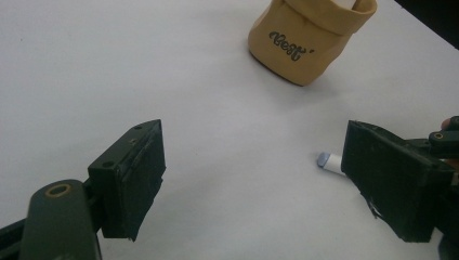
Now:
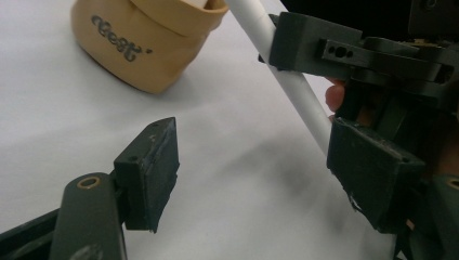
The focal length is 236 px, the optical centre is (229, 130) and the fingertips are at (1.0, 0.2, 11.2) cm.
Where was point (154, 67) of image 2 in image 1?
[312, 63]
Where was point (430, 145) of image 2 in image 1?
out of view
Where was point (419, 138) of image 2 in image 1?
out of view
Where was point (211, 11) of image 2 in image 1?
[365, 13]
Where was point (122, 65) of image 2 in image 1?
[287, 65]
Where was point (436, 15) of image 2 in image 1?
out of view
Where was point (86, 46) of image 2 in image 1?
[258, 55]
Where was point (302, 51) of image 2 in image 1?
out of view
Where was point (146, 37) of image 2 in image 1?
[312, 40]
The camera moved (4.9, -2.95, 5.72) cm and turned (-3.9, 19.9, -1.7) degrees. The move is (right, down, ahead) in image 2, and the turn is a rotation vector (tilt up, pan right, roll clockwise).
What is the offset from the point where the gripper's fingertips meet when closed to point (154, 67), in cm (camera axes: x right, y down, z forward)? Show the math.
Match in image 1: (312, 63)
Lens distortion: small
Without the rotation = (312, 63) rotated by (3.9, -19.9, 1.7) degrees = (230, 51)
Disparity in x = 230 - 154 = 76 px
Pixels from centre = 230 - 229 = 1 px
Depth = (focal length × move right - pixels from centre × move ahead) / disparity = (236 × 4.9 - 1 × 5.72) / 76 = (1156.4 - 5.72) / 76 = 1150.68 / 76 = 15.1 cm
Right of the camera = (x - centre x) × depth / focal length = (154 - 229) × 15.1 / 236 = -4.8 cm
Down from the camera = (y - centre y) × depth / focal length = (67 - 130) × 15.1 / 236 = -4.0 cm
Offset = (right, down, depth) - fingertips = (-4.8, -4.0, 15.1) - (1.0, 0.2, 11.2) = (-5.8, -4.2, 3.9) cm
Is that point where the fingertips would close? no
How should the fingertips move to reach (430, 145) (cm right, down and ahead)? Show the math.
Match in image 1: out of view, so can't triangulate
Depth by eye ≈ 12.9 cm
Right of the camera = (x - centre x) × depth / focal length = (430 - 229) × 12.9 / 236 = 11.0 cm
Down from the camera = (y - centre y) × depth / focal length = (145 - 130) × 12.9 / 236 = 0.8 cm
Offset = (right, down, depth) - fingertips = (11.0, 0.8, 12.9) - (1.0, 0.2, 11.2) = (10.0, 0.6, 1.7) cm
Is that point where the fingertips would close? no
